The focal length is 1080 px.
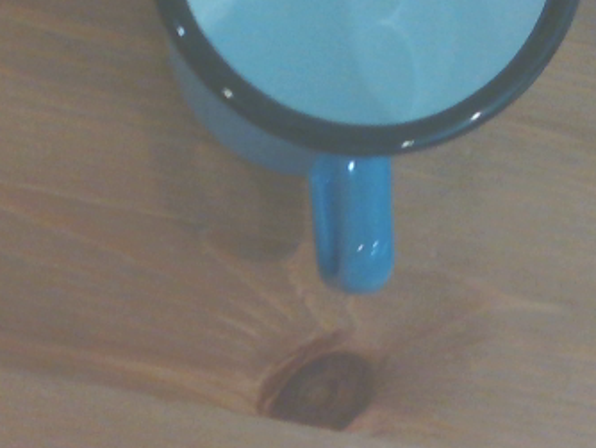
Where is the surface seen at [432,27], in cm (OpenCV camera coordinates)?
(3.7, -5.4, 29.7)

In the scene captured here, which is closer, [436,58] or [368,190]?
[368,190]

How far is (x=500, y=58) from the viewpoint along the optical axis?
23.0 cm

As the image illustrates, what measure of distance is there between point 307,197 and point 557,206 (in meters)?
0.069

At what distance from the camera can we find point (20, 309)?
0.278 meters

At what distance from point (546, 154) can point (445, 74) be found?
3.6 centimetres

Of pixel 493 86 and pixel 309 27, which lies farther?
pixel 309 27

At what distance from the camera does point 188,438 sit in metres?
0.281

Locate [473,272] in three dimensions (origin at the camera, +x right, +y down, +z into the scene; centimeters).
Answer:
(4.7, 1.3, 29.5)

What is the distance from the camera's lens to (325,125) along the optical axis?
21.3cm

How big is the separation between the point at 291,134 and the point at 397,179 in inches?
3.43

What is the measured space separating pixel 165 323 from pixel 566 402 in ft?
0.359

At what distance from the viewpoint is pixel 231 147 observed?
0.280 m

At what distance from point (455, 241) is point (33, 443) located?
12.3 centimetres

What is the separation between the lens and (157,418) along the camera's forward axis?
0.280 meters

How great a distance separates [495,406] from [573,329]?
0.099ft

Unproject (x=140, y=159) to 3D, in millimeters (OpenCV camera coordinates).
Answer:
(-42, -17, 285)

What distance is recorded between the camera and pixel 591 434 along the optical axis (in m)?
0.295

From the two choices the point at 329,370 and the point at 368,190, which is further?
the point at 329,370

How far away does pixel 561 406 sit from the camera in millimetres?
294

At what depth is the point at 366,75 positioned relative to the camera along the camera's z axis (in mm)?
294
